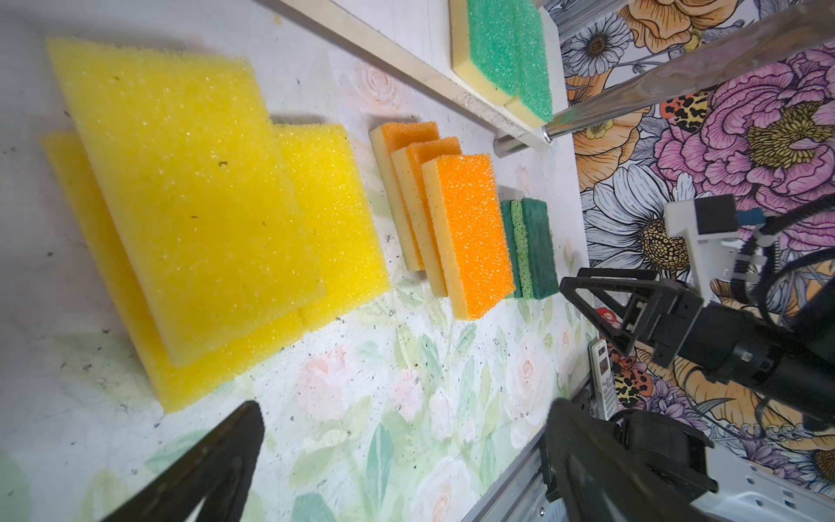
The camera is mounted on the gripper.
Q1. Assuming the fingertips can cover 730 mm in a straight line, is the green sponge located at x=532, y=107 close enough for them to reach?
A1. Yes.

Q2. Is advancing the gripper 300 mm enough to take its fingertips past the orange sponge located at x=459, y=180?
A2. Yes.

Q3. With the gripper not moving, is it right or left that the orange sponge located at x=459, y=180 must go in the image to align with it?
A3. Left.

